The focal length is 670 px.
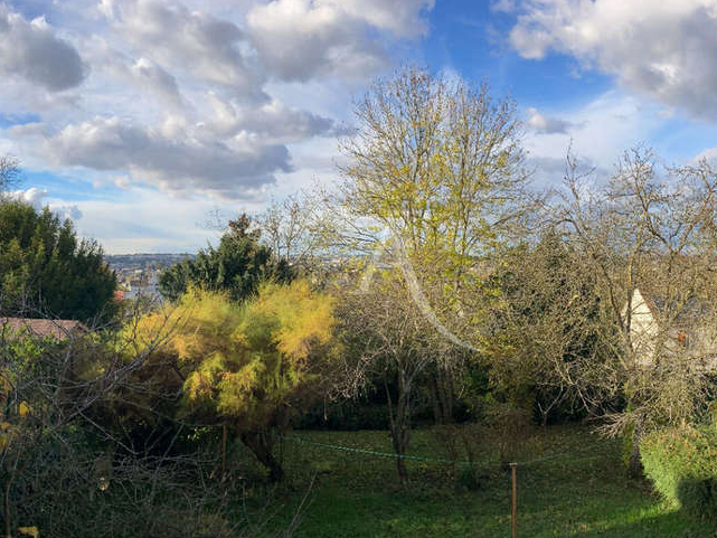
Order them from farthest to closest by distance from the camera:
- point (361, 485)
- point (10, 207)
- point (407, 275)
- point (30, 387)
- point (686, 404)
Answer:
point (10, 207) → point (407, 275) → point (361, 485) → point (686, 404) → point (30, 387)

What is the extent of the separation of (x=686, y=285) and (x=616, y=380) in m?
1.87

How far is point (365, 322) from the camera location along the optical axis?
42.2 ft

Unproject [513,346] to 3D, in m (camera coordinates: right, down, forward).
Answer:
(3.11, 1.53, 13.08)

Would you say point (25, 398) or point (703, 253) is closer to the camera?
point (25, 398)

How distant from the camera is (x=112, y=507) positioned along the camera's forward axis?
5624 millimetres

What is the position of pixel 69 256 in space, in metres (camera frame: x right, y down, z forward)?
(-8.88, -0.37, 21.81)

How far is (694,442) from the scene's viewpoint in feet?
30.6

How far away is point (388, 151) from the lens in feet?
50.9

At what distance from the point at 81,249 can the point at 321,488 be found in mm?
14241

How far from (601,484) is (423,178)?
7.41m

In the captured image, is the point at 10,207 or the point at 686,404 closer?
the point at 686,404

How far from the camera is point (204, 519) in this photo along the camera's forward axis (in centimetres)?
533

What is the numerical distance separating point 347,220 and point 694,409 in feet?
28.1

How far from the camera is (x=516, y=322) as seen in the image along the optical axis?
13075mm

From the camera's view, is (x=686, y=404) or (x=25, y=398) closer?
(x=25, y=398)

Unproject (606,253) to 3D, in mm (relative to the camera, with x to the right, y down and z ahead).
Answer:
(4093, -259, 10719)

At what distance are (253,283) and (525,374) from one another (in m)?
9.44

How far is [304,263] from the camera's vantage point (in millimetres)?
18115

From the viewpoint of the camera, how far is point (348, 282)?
15.3 m

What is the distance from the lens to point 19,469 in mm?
5259

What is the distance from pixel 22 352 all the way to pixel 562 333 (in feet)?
27.2

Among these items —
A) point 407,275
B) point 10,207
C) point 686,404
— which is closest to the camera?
point 686,404
